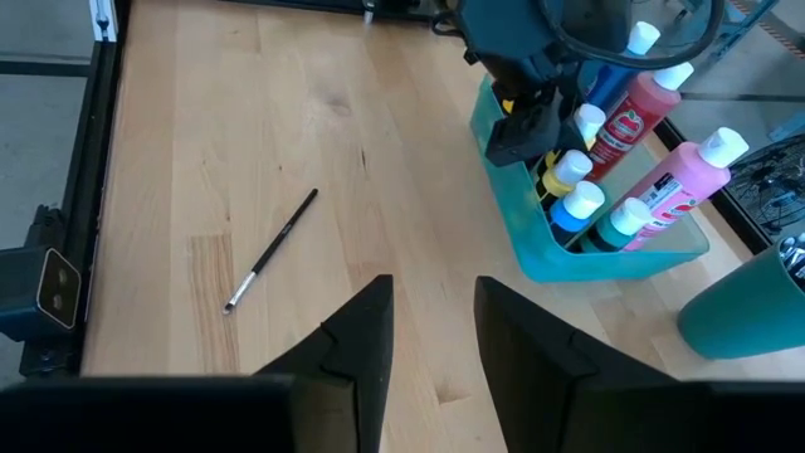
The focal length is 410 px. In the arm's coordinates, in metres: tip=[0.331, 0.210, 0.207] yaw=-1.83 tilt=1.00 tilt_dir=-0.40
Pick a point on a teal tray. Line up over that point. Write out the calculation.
Teal tray: pixel (549, 263)
Where the gripper would land: (346, 432)
Error right in the image ≈ 0.172 m
Error up in the image ≈ 0.142 m
Image right, in the arm's axes = (cos(yaw), sin(yaw)) = (cos(-1.83), sin(-1.83)) = (-0.256, -0.967)
Image up, in the arm's axes = (-sin(yaw), cos(yaw)) = (0.967, -0.256)
Move = error right × image right + error up × image up = 0.172 × (-0.256, -0.967) + 0.142 × (0.967, -0.256) = (0.093, -0.203) m
Target = tip + move = (0.331, 0.210) + (0.093, -0.203) = (0.424, 0.007) m
Length of the move = √(0.093² + (-0.203)²) = 0.223 m
Lined up already (within 0.02 m)? 0.223 ≥ 0.02, so no
